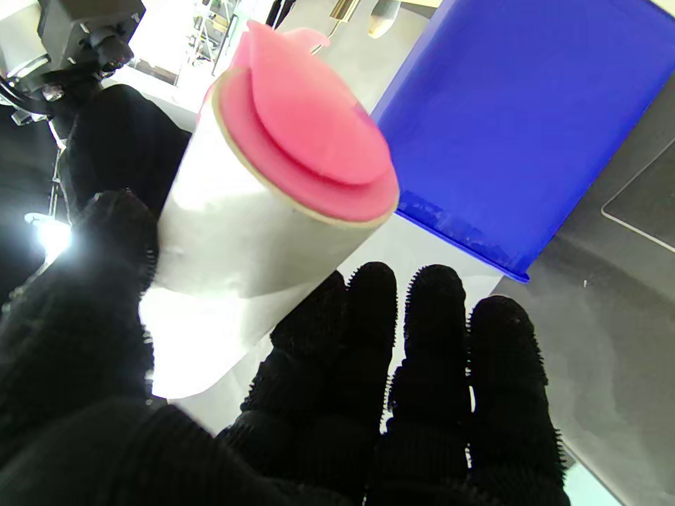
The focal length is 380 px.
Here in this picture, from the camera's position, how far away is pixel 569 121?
1.178 feet

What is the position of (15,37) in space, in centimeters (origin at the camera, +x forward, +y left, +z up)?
(17.3, 15.6, 10.4)

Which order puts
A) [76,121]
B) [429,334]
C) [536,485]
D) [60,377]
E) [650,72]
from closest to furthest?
[60,377] < [536,485] < [429,334] < [76,121] < [650,72]

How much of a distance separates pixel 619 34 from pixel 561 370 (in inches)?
12.87

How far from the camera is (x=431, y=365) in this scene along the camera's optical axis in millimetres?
115

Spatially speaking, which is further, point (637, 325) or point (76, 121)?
point (637, 325)

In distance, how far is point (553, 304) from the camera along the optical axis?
46.5cm

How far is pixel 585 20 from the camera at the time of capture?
33.2 centimetres

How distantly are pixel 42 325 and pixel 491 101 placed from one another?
37.4 cm

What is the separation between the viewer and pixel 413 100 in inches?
13.97

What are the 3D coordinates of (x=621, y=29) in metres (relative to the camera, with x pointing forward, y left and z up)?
(0.335, -0.232, 0.182)

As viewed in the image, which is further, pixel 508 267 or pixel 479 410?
pixel 508 267

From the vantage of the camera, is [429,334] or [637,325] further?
[637,325]

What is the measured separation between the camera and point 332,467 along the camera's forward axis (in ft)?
0.313

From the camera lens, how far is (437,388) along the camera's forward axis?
11.1 centimetres

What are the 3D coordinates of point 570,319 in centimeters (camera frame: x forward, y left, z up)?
(44.8, -25.9, -7.4)

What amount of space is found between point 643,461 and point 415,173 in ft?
1.119

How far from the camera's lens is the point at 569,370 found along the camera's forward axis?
43.6 centimetres

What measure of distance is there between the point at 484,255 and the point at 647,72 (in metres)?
0.199

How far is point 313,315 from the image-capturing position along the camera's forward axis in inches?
4.41

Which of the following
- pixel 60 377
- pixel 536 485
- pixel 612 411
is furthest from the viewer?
pixel 612 411

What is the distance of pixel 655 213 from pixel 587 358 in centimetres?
16.6

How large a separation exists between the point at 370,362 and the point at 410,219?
275mm
